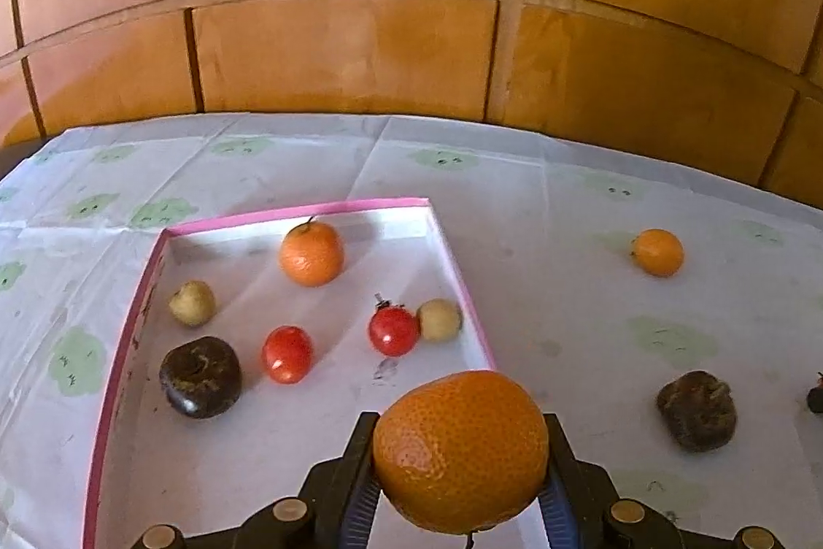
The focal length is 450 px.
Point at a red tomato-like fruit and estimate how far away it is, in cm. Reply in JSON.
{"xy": [287, 355], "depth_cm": 20.2}
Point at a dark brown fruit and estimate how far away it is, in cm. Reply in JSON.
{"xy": [697, 404], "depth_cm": 21.0}
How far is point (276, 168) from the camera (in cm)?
36.5
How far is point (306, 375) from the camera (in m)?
0.219
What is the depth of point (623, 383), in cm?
24.4
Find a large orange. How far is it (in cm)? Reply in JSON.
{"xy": [461, 447], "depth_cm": 8.9}
